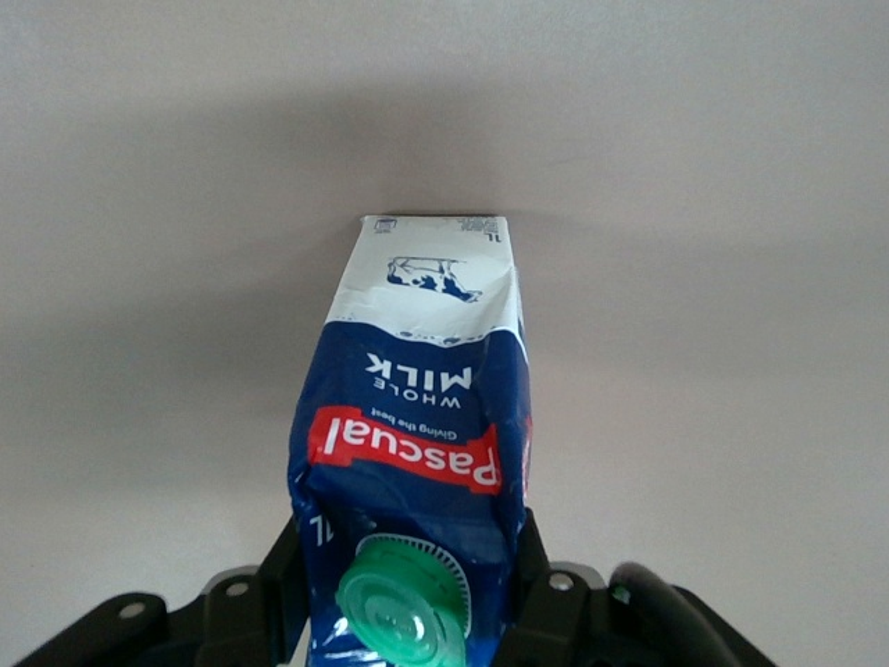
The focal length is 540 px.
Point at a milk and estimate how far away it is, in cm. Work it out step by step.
Position in the image: (416, 405)
Edge pixels: (289, 441), (529, 441)
Span in pixels = 529 - 289 = 240 px
Real span ≈ 6.5 cm
Distance = focal length · real span / span in pixels = 540 · 6.5 / 240 = 14.6 cm
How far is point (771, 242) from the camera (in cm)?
29.1
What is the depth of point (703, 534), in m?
0.401
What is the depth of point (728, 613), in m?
0.445
